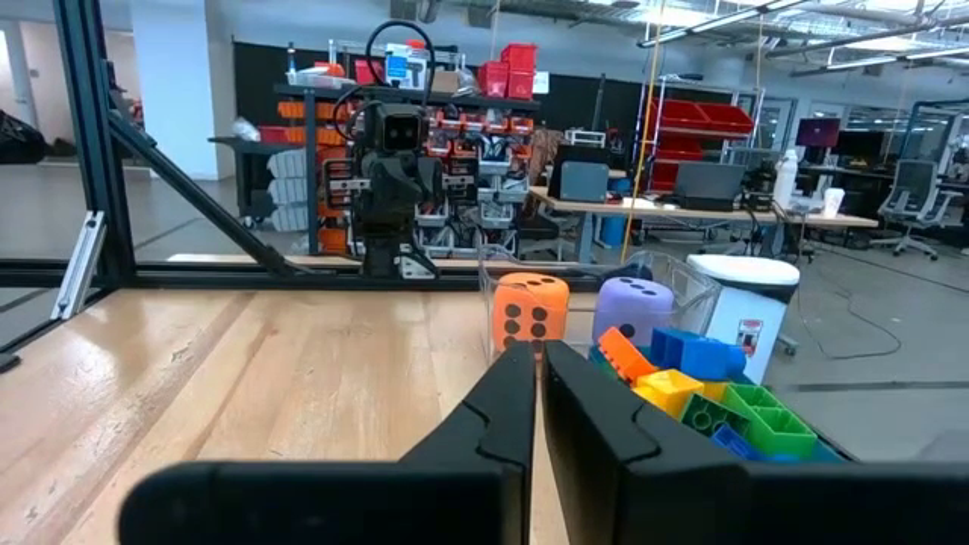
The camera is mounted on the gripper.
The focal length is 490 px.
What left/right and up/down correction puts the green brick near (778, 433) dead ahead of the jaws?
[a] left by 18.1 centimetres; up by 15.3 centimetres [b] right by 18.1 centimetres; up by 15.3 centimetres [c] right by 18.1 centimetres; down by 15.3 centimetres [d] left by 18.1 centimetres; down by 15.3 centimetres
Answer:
c
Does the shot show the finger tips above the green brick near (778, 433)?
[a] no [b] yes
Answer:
b
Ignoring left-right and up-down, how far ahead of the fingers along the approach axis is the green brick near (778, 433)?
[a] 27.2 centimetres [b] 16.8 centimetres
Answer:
b
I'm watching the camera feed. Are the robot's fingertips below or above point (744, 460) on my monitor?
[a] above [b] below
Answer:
a
